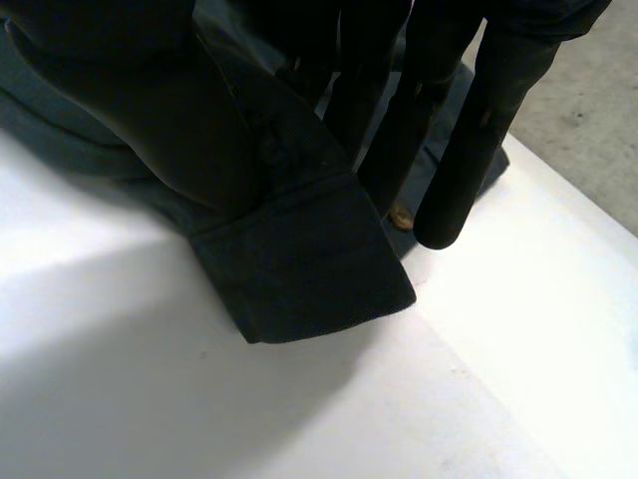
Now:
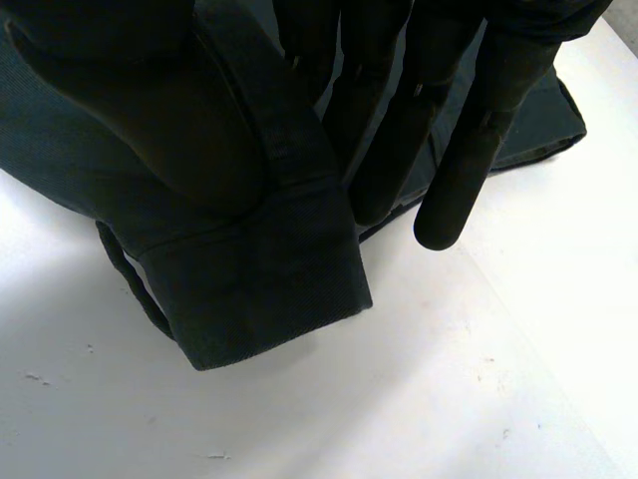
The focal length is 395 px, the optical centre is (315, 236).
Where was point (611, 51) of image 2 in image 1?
[527, 159]
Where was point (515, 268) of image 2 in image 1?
[531, 387]
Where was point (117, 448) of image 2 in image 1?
out of view
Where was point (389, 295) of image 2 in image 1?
[395, 459]
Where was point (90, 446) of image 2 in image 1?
out of view
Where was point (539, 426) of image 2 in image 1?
out of view
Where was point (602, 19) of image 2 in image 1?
[510, 136]
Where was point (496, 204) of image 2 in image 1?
[486, 308]
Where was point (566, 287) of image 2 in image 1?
[591, 404]
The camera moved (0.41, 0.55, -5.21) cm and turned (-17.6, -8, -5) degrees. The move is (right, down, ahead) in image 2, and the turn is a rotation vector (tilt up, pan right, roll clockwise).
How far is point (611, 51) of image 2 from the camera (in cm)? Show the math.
Same point in image 1: (527, 159)
Lens distortion: small
Without the rotation = (527, 159) rotated by (17.6, 8, 5) degrees = (649, 32)
Disparity in x = 649 − 611 = 38 px
Pixels from centre = 649 − 315 = 334 px
Depth = (focal length × move right − pixels from centre × move ahead) ÷ disparity = (395 × 0.41 − 334 × (-5.21)) ÷ 38 = (161.95 − (-1740.14)) ÷ 38 = 1902.09 ÷ 38 = 50.1 cm
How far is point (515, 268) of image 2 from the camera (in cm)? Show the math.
Same point in image 1: (531, 387)
Lens distortion: small
Without the rotation = (531, 387) rotated by (17.6, 8, 5) degrees = (579, 286)
Disparity in x = 579 − 515 = 64 px
Pixels from centre = 579 − 315 = 264 px
Depth = (focal length × move right − pixels from centre × move ahead) ÷ disparity = (395 × 0.41 − 264 × (-5.21)) ÷ 64 = (161.95 − (-1375.44)) ÷ 64 = 1537.39 ÷ 64 = 24.0 cm
